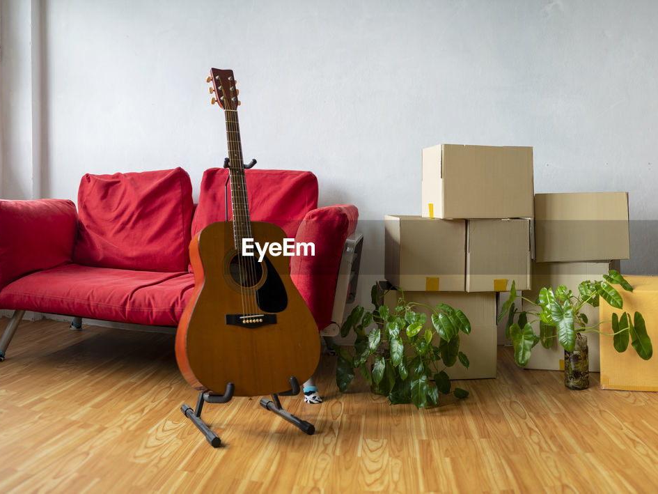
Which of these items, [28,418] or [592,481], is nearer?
[592,481]

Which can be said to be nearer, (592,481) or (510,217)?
(592,481)

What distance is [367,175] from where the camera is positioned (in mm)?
2729

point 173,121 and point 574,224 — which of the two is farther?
point 173,121

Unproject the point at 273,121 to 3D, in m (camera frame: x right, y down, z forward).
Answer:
(-0.29, -0.67, 2.79)

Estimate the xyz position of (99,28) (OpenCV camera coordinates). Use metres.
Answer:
(-1.30, -1.24, 3.02)

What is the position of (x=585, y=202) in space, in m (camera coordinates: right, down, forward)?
(1.07, -0.19, 2.11)

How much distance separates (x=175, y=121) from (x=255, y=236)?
1565 mm

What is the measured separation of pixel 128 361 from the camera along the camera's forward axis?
240cm

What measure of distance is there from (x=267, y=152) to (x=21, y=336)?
5.24ft

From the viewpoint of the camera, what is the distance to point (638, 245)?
2.69 m

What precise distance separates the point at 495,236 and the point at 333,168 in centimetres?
104

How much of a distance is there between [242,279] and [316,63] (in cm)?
159

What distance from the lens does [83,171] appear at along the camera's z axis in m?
3.08

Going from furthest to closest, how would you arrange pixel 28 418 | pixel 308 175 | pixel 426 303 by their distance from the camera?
pixel 308 175 > pixel 426 303 > pixel 28 418

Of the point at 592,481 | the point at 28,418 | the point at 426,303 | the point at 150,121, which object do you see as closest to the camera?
the point at 592,481

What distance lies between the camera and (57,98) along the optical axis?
122 inches

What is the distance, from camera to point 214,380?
153 cm

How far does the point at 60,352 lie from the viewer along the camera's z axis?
2517 mm

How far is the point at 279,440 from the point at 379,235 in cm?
139

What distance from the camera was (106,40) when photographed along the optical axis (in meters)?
3.01

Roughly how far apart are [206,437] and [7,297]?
50.6 inches

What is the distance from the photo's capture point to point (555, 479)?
4.18 feet
